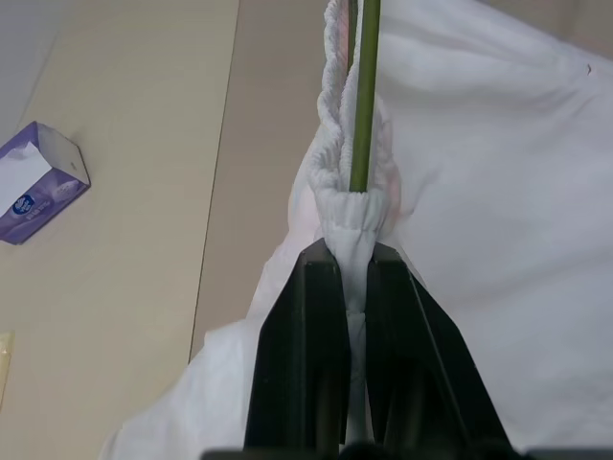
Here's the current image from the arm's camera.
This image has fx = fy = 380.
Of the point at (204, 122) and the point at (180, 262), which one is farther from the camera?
point at (204, 122)
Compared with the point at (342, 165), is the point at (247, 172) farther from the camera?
yes
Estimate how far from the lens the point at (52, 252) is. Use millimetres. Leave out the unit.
420
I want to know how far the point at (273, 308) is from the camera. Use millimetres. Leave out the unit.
68
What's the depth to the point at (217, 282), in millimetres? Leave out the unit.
313
